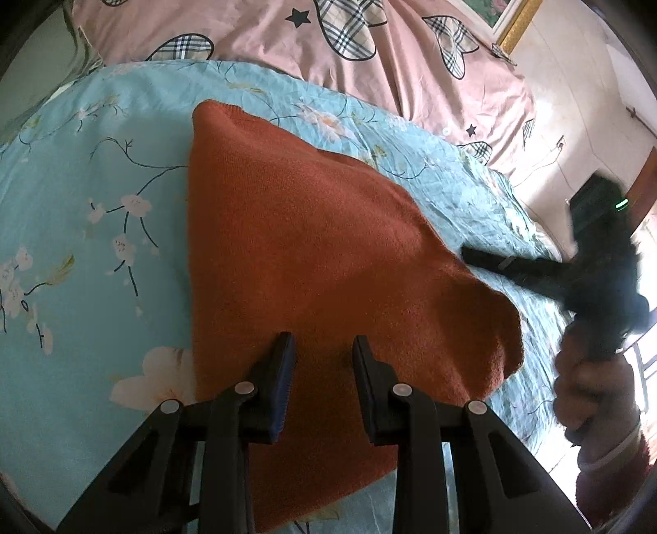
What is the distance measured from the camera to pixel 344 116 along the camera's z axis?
1.364 ft

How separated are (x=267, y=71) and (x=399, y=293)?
46.7 cm

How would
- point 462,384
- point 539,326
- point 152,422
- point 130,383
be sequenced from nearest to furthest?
point 152,422 < point 130,383 < point 462,384 < point 539,326

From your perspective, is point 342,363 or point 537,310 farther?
point 537,310

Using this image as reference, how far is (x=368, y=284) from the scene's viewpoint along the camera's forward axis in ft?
0.519

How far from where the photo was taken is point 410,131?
0.500 m

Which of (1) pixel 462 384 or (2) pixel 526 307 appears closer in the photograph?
(1) pixel 462 384

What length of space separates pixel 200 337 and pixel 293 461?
69 millimetres

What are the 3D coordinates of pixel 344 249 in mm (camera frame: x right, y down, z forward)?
(14, -18, 163)

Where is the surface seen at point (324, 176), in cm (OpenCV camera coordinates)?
(0.0, -8.4, 20.2)

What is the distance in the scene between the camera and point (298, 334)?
4.68 inches

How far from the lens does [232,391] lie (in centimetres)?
7.2

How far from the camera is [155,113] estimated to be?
212 mm

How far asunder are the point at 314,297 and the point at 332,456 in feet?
0.268

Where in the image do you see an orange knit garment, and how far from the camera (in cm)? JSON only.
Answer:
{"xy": [320, 263], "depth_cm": 14.8}

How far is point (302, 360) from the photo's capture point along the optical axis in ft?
0.374

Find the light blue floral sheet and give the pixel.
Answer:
(95,230)

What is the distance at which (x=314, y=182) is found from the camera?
183 mm

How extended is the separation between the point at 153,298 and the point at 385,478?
0.172 meters
